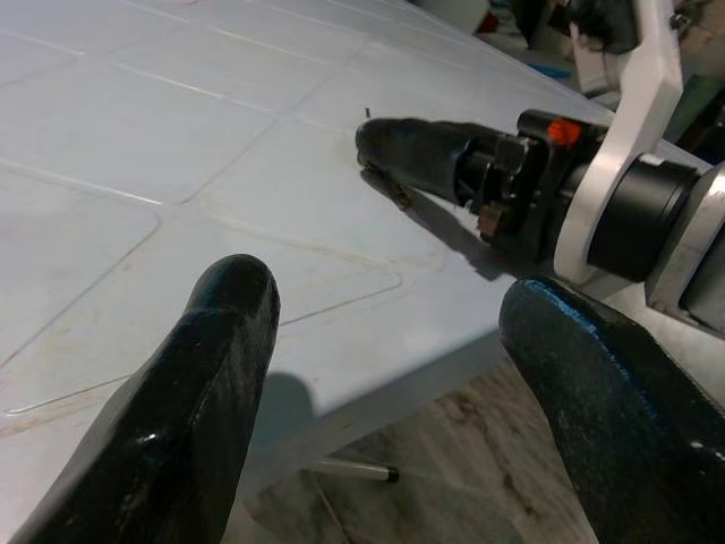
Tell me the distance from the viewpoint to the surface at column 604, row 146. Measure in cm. Approximately 16.2 centimetres.
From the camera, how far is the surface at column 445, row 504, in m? Somewhere near 0.889 metres.
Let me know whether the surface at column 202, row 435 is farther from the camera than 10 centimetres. No.
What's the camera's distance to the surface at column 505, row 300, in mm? The surface at column 505, row 300 sits about 108 millimetres away.
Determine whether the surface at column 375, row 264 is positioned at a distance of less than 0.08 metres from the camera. No.
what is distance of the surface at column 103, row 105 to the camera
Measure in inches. It's about 8.7 inches away.
